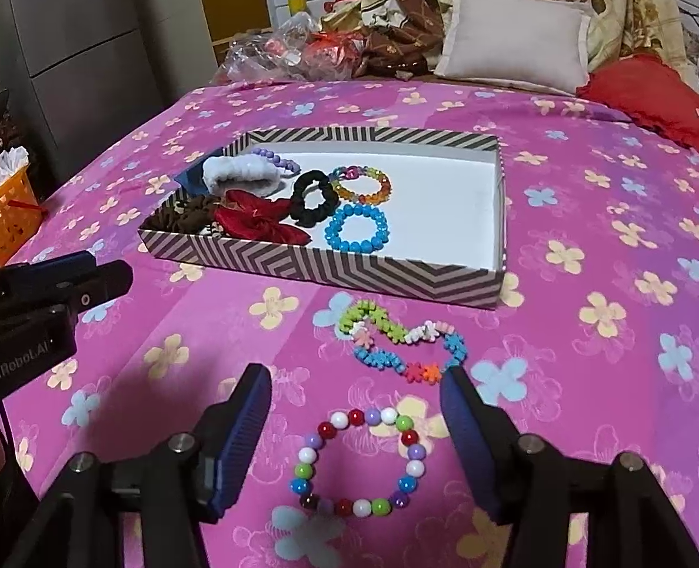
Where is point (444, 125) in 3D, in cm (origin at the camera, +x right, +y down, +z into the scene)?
(13.0, -21.7, 44.9)

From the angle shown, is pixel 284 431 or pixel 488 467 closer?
pixel 488 467

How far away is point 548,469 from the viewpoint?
64 mm

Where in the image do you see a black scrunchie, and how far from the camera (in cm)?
(314,198), 36.4 cm

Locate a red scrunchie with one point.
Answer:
(257, 221)

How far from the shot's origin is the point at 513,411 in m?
0.182

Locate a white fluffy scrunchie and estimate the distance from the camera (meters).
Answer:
(242, 177), 0.350 meters

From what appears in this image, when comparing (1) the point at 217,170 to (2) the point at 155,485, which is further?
(1) the point at 217,170

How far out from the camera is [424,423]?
187mm

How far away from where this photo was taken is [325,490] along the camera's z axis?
166 millimetres

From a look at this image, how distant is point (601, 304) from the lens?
221 millimetres

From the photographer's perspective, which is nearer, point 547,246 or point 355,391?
point 355,391

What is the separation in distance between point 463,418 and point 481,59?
3.080 feet

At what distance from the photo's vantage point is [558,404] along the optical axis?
0.178m

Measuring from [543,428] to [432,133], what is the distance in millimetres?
328

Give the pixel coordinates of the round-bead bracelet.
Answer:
(360,465)

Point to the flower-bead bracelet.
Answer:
[402,345]

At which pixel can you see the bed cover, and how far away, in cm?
(633, 348), 19.0 cm

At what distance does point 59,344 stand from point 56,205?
683mm

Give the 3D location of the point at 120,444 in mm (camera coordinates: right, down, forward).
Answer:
(-156, 110, 193)

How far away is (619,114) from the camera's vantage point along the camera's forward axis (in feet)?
1.543

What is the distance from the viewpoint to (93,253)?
14.57 inches

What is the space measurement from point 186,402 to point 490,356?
0.658ft
